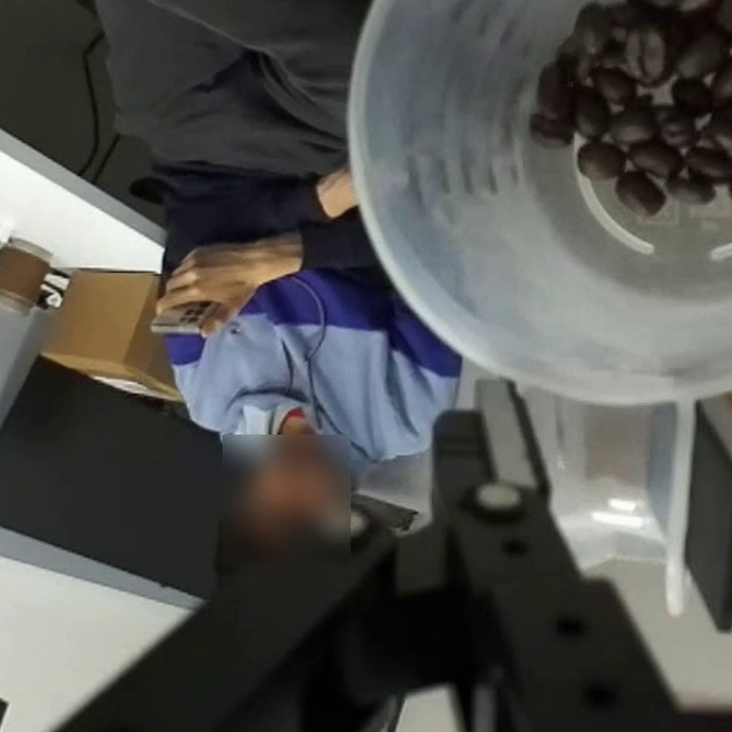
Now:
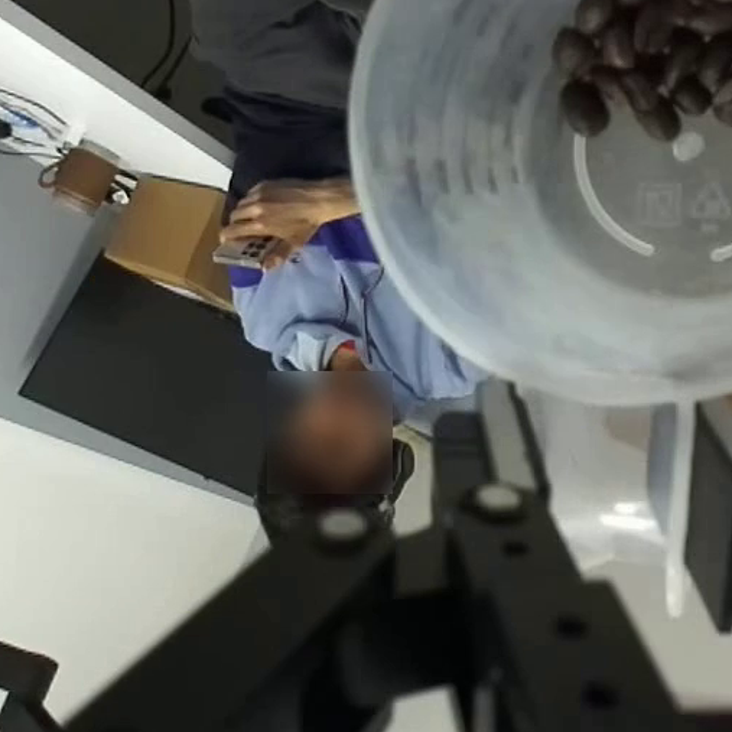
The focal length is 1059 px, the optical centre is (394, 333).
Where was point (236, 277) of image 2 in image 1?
[176, 354]
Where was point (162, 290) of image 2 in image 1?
[103, 387]
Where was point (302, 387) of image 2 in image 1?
[254, 455]
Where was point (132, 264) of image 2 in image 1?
[70, 360]
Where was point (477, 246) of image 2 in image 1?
moved
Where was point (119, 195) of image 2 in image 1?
[52, 298]
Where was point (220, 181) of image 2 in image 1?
[153, 263]
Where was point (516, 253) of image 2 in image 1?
moved
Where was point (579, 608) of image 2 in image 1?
on the gripper
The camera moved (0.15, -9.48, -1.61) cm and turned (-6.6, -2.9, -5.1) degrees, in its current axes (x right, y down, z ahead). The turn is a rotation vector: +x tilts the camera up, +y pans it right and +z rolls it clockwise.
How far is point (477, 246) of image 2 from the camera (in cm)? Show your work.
Match in image 1: it moved, so can't triangulate
Depth ≈ 17.6 cm
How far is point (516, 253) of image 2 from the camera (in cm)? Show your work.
Match in image 1: it moved, so can't triangulate
Depth ≈ 17.9 cm
